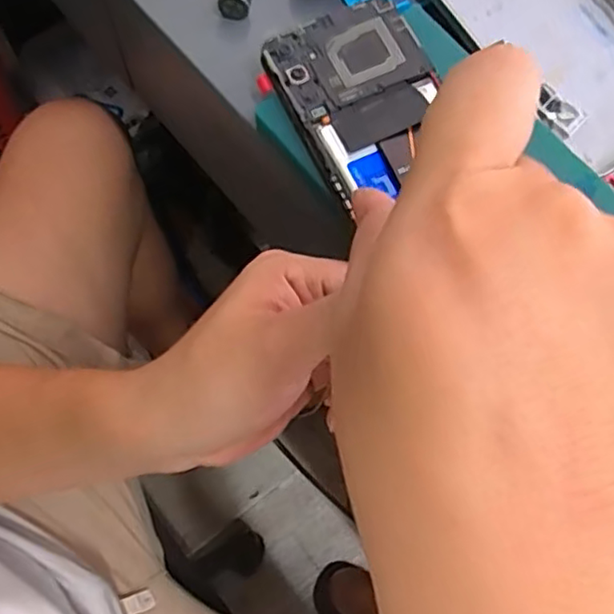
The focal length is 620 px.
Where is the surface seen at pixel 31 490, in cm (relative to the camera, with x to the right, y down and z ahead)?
(-15.7, 10.4, 35.0)

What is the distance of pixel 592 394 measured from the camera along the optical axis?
0.139 metres

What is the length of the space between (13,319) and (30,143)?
0.534 ft

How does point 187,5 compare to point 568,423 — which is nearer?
point 568,423

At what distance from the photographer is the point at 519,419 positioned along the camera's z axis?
0.448 ft

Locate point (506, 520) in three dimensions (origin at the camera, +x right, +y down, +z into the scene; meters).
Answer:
(0.041, 0.044, 0.136)

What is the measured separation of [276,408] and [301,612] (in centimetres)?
75.1

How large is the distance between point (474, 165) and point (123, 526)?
1.444 feet

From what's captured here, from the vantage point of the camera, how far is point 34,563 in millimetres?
406

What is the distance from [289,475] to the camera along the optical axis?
962 mm

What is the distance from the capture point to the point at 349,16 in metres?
0.306

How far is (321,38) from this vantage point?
0.303 meters

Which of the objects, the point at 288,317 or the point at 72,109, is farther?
the point at 72,109

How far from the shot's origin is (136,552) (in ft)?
1.606

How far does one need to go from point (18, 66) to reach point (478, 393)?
1.160 meters

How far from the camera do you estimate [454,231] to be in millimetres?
142

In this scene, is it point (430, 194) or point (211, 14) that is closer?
point (430, 194)

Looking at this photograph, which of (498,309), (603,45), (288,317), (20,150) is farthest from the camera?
(20,150)

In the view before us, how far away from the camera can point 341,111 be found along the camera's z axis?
29.4 centimetres

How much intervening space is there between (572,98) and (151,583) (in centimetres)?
43.6

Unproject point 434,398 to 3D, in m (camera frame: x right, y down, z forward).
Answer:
(0.027, 0.019, 0.139)

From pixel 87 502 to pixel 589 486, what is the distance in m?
0.425

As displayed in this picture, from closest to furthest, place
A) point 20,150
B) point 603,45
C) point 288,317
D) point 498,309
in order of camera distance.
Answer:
1. point 498,309
2. point 288,317
3. point 603,45
4. point 20,150
